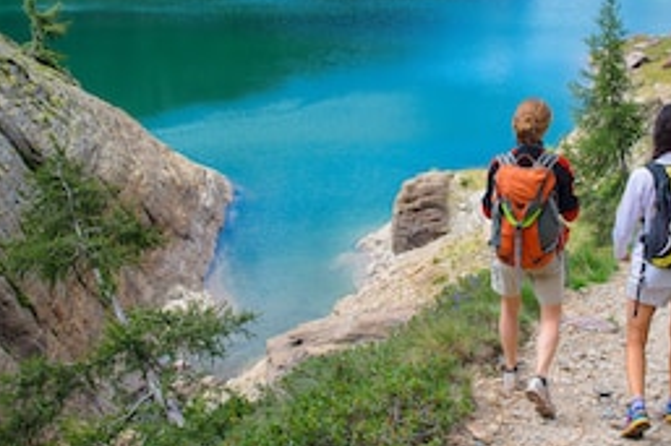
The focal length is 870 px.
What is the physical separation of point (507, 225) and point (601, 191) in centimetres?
1450

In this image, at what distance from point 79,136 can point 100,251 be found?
13.5 meters

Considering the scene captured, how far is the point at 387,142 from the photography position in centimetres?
4704

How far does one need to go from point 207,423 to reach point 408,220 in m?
20.5

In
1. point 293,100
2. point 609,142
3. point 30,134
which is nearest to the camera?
point 609,142

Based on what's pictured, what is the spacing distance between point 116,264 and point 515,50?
180 feet

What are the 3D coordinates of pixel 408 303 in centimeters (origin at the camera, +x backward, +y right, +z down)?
(-2158, 185, 197)

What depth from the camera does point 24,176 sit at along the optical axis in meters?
25.9

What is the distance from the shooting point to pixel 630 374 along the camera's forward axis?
7.56m

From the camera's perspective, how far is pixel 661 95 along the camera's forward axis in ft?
115

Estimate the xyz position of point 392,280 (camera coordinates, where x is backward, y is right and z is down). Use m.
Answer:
(-27.46, 1.86, 1.77)

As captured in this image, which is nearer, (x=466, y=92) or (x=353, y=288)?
(x=353, y=288)

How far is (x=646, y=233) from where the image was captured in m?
7.08

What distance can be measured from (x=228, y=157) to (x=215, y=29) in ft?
123

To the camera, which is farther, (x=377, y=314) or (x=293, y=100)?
(x=293, y=100)

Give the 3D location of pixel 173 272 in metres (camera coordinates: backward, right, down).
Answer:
(-30.89, -5.50, 1.64)

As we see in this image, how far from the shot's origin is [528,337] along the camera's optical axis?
33.5ft

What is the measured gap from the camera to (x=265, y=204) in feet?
127

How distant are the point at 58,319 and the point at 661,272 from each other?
750 inches

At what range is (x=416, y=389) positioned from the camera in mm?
7985

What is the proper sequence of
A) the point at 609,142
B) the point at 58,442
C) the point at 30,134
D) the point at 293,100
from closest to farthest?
the point at 58,442, the point at 609,142, the point at 30,134, the point at 293,100

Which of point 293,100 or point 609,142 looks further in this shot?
point 293,100

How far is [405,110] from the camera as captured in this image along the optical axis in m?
53.0
